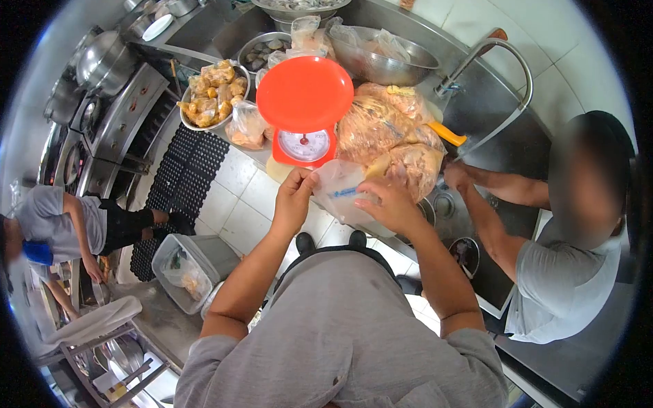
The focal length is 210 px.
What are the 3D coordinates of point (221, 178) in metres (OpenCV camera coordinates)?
(-0.739, -0.184, 1.355)

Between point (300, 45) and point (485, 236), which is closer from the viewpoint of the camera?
point (300, 45)

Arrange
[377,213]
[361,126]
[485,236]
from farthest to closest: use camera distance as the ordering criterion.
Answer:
[485,236]
[361,126]
[377,213]

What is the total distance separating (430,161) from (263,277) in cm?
39.9

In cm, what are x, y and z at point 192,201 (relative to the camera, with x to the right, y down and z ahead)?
(-97.5, -2.1, 132.6)

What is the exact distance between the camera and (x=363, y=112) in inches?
15.60

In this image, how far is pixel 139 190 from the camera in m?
1.29

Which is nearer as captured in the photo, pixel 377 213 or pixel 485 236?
pixel 377 213

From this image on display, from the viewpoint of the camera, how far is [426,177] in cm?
41.4

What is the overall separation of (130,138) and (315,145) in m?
1.44

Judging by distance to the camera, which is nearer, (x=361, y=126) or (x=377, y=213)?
(x=377, y=213)

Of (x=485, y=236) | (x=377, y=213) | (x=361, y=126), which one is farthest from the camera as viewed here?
(x=485, y=236)

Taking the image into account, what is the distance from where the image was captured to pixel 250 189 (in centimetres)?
133.9

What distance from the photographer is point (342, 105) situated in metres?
0.33

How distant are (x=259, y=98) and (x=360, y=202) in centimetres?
25.5

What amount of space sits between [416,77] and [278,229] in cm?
45.0

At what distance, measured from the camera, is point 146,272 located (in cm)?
130.0

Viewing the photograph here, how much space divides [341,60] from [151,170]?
1.73 m

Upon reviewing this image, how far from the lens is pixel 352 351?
7.10 inches

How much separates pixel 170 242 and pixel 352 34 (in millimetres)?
1187

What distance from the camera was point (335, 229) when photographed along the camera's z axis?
135.7cm

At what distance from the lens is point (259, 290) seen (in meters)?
0.33

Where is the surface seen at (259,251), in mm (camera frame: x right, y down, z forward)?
(-110, 77, 331)
